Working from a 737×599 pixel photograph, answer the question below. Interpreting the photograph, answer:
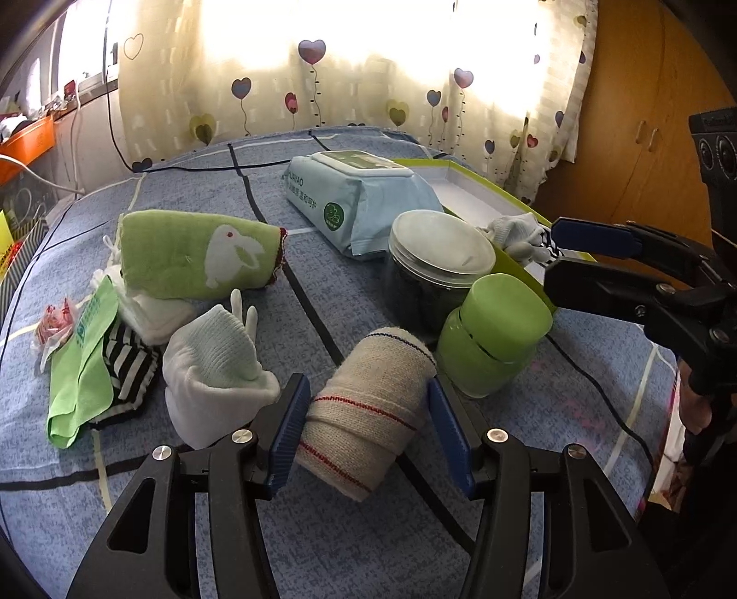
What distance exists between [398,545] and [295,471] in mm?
63

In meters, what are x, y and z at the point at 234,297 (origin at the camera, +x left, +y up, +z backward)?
(0.064, 0.006, -0.127)

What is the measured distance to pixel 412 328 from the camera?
0.19m

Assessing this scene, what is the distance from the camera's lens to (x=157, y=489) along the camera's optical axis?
0.156 feet

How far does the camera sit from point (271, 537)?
0.308ft

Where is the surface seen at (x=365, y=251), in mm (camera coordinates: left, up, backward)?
(1, 42, -203)

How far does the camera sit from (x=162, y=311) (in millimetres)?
144

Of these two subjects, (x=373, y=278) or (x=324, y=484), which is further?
(x=373, y=278)

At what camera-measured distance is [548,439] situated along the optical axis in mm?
142

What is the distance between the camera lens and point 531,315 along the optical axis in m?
0.13

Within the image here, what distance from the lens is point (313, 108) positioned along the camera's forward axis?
52.3cm

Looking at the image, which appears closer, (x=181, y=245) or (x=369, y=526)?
(x=369, y=526)

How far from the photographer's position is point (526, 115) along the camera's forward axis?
688 millimetres

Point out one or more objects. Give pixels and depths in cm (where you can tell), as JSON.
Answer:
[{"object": "blue checked bedspread", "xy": [369, 544], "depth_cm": 9.8}, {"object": "brown wooden wardrobe", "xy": [645, 152]}]

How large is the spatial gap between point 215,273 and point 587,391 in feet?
0.93

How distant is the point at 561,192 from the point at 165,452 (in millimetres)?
1196

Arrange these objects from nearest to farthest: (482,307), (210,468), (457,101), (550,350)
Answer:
(210,468)
(482,307)
(550,350)
(457,101)

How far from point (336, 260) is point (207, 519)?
0.674ft
